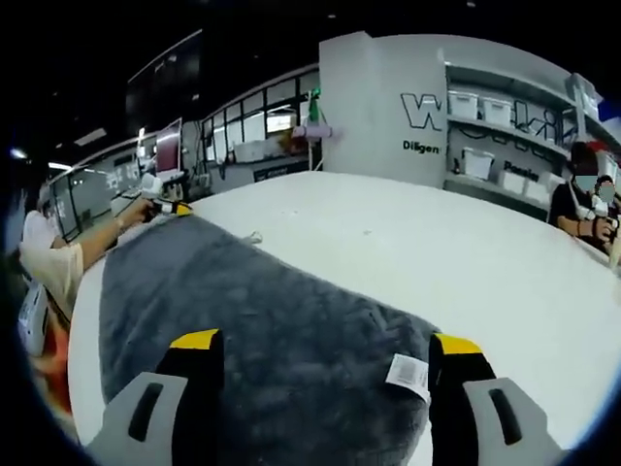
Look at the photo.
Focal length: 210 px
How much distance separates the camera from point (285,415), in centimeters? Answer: Roughly 10.7 cm from the viewpoint.
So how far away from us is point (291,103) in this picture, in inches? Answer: The depth is 135.0 in.
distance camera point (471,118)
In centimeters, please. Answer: Maybe 116.7 cm.
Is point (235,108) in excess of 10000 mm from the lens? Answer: No.
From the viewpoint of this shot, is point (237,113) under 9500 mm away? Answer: Yes.
